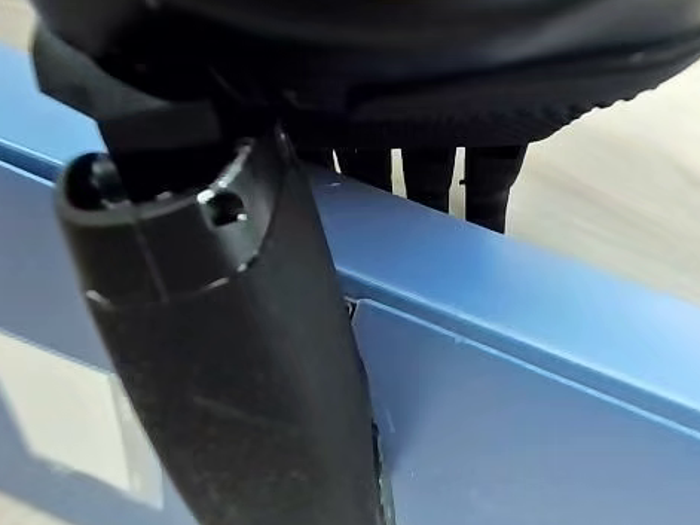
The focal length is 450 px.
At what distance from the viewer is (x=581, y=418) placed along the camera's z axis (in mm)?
75

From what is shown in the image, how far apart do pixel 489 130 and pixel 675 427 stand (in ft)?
0.18

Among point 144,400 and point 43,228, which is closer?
point 144,400

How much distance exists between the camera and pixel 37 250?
0.10 meters

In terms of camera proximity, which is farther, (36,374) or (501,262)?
(36,374)

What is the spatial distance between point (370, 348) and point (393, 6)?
0.05 metres

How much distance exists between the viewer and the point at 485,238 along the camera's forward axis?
3.60 inches

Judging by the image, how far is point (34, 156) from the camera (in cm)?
8.4

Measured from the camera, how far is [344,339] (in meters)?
0.07

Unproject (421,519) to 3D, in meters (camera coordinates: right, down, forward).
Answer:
(0.017, 0.060, 0.103)

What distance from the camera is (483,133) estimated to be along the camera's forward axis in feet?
0.23

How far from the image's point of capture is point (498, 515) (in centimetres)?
9.5

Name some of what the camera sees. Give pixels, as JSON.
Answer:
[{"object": "blue folder", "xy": [620, 463]}]

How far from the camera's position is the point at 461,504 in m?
0.10

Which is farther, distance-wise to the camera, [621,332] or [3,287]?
[3,287]

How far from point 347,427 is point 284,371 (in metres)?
0.02

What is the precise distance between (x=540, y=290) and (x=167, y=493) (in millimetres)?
131

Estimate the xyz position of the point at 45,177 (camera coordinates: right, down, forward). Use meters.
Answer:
(-0.054, -0.015, 0.085)
